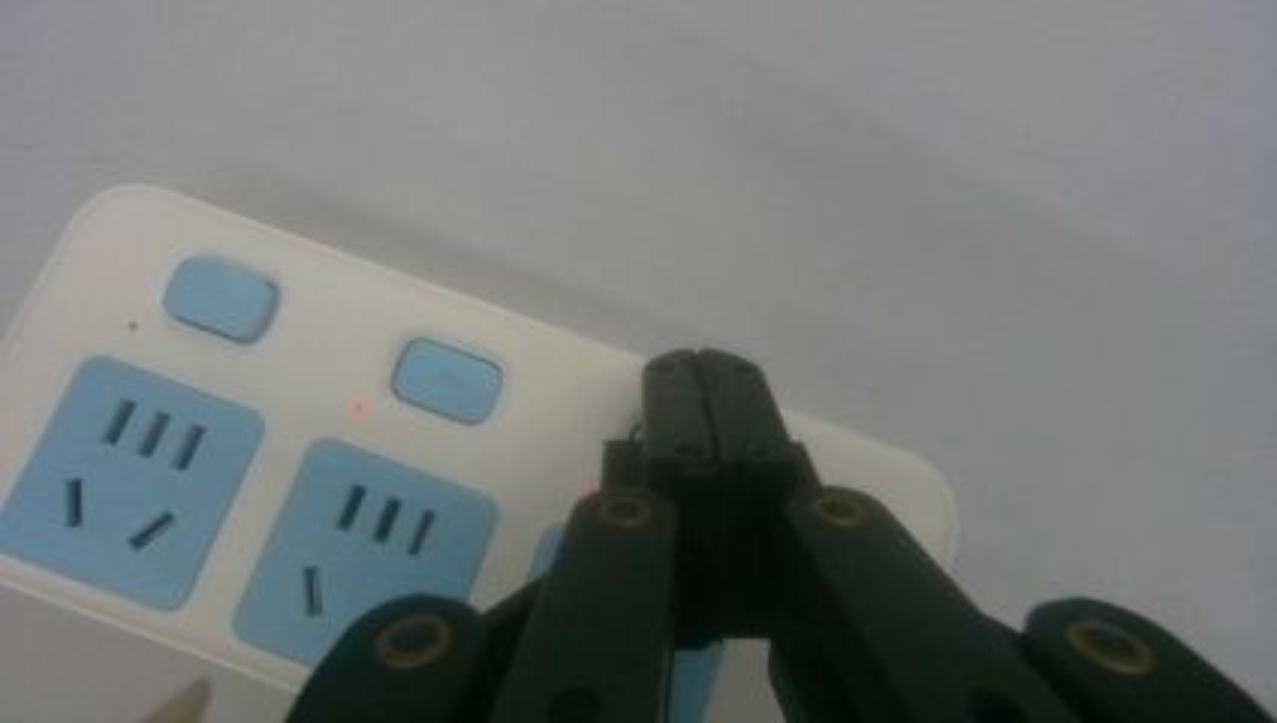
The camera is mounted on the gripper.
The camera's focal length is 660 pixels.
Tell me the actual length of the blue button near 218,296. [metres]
0.019
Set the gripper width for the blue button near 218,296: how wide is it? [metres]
0.012
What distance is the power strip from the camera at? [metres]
0.110
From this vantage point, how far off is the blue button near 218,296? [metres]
0.113
